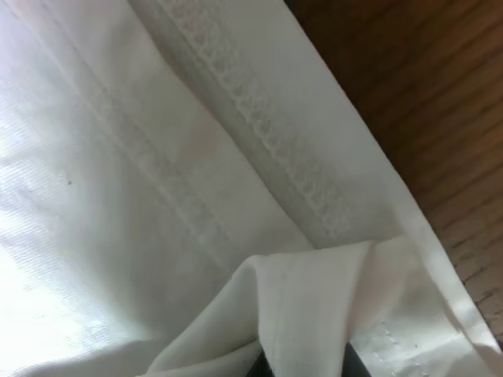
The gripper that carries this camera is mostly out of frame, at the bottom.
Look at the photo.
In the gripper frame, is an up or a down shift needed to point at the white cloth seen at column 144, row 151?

Up.

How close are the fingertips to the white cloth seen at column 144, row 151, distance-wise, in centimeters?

About 6.1 cm.

